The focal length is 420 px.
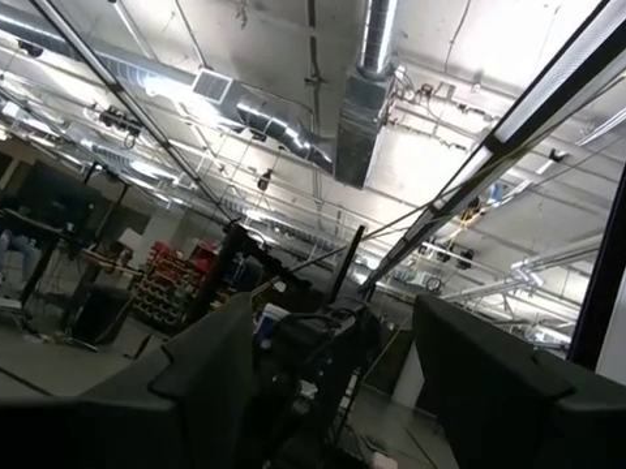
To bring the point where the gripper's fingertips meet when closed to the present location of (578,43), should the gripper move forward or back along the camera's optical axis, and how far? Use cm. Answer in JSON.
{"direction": "forward", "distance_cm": 130.0}

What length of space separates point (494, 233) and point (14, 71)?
5397 mm

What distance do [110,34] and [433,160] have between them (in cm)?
295.0

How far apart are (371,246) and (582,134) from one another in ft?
8.589

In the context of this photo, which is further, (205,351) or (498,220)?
(498,220)

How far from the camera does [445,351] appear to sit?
3.41 inches

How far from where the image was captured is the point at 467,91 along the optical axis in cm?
266.1

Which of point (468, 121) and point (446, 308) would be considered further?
point (468, 121)

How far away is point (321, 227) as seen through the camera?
205.02 inches

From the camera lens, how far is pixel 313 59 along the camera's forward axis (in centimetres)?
292.1

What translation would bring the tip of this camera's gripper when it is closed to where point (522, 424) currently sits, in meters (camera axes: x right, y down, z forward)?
(0.025, 0.008, -0.046)

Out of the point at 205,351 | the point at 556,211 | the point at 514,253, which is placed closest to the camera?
the point at 205,351

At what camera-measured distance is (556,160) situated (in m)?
2.915

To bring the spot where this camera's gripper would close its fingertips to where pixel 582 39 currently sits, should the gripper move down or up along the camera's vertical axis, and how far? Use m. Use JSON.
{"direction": "up", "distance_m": 0.649}

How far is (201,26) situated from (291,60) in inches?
28.38

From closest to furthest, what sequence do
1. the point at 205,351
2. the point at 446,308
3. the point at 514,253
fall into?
the point at 205,351 → the point at 446,308 → the point at 514,253

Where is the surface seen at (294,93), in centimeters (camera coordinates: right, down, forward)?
(-15.5, -112.9, 337.5)

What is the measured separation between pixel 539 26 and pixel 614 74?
83.5 cm

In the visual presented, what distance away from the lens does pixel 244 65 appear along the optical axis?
10.871 feet

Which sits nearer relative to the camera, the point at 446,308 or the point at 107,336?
the point at 446,308

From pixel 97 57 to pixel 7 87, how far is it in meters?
2.206

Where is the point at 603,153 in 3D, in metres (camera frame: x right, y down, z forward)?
(1.812, -0.510, 2.692)

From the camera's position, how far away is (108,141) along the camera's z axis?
488.5 centimetres

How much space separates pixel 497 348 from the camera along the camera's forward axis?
0.075 m

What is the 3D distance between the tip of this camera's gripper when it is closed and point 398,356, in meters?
4.649

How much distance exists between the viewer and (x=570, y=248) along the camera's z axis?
12.088ft

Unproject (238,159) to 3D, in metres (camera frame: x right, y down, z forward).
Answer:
(-0.880, -0.875, 4.911)
